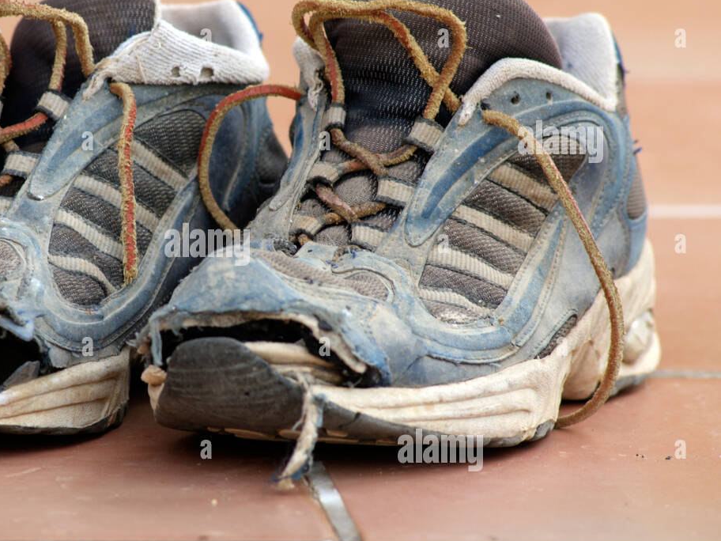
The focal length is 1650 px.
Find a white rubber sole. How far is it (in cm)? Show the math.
Position in the image: (493, 393)
Opposite edges: (156, 406), (658, 348)
Apparent size = √((658 − 156)² + (406 − 348)²) = 505 px
True size ≈ 14.8 cm
Depth = focal length × true size ÷ apparent size = 1650 × 14.8 ÷ 505 = 48.4 cm
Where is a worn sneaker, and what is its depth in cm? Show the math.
Position in the image: (425, 228)
Opposite edges: (285, 478), (586, 13)
Apparent size = √((586 − 285)² + (478 − 13)²) = 554 px
True size ≈ 16.8 cm
Depth = focal length × true size ÷ apparent size = 1650 × 16.8 ÷ 554 = 50.0 cm
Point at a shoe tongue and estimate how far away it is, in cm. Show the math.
Position in the image: (384, 54)
Opposite edges: (333, 47), (530, 8)
Apparent size = √((530 − 333)² + (47 − 8)²) = 201 px
True size ≈ 6.2 cm
Depth = focal length × true size ÷ apparent size = 1650 × 6.2 ÷ 201 = 50.9 cm
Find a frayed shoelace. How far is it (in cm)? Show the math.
Position in the image: (394, 157)
Opposite edges: (300, 1), (555, 425)
Apparent size = √((555 − 300)² + (425 − 1)²) = 495 px
True size ≈ 15.0 cm
Depth = focal length × true size ÷ apparent size = 1650 × 15.0 ÷ 495 = 50.0 cm
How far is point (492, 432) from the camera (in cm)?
47.5
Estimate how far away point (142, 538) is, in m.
0.418
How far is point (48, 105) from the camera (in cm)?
53.4
